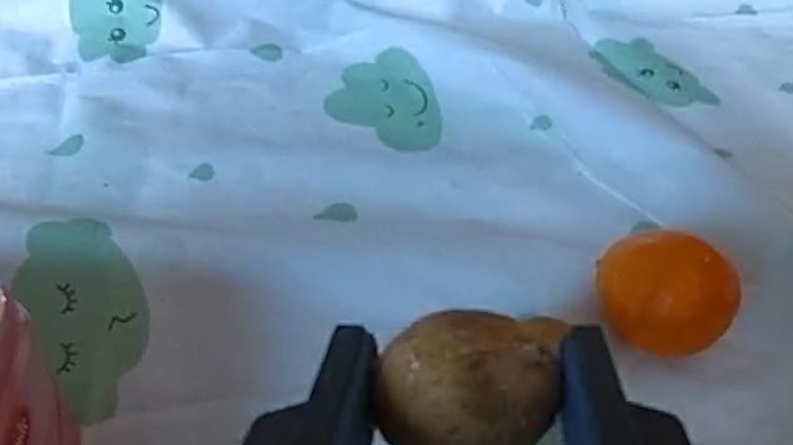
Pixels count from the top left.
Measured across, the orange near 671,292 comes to 4 centimeters.
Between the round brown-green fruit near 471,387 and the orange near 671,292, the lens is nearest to the round brown-green fruit.
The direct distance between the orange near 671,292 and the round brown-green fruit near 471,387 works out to 10 centimeters.
